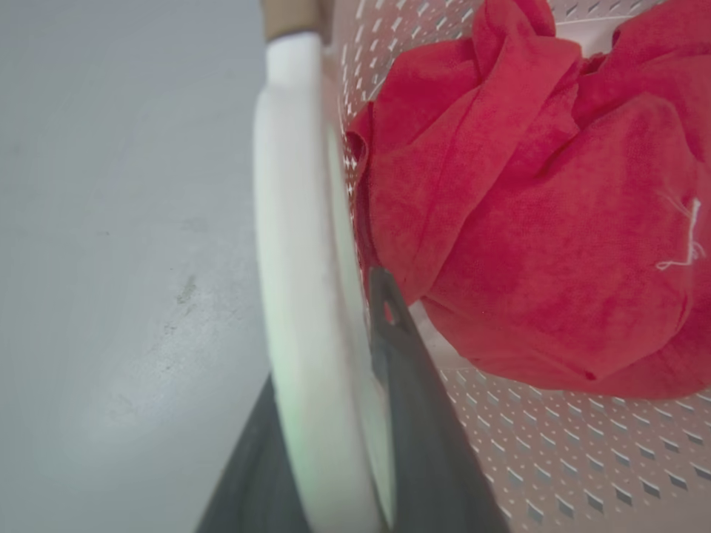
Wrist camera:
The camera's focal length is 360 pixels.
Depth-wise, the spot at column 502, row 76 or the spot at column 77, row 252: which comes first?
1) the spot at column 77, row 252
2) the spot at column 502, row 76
2
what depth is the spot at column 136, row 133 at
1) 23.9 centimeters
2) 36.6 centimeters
1
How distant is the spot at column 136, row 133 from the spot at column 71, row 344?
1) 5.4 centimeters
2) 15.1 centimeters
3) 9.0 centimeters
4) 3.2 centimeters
2
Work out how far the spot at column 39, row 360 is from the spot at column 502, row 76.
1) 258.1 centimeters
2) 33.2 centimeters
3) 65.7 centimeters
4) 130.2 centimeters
2
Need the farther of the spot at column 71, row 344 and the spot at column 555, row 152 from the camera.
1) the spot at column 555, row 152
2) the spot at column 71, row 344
2
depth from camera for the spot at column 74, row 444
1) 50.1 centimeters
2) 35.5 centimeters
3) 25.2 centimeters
3
